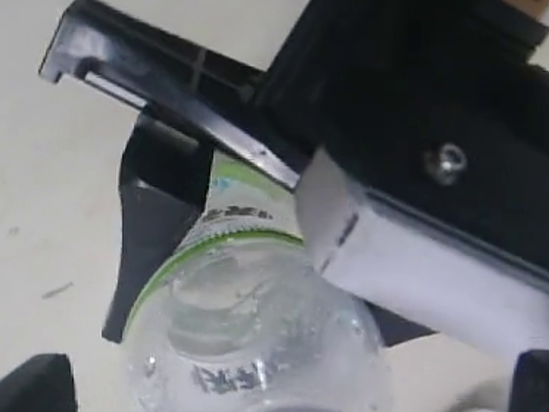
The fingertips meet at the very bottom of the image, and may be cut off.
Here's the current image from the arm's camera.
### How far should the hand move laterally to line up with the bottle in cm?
left 0.7

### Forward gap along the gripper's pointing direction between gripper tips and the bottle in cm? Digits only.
1.8

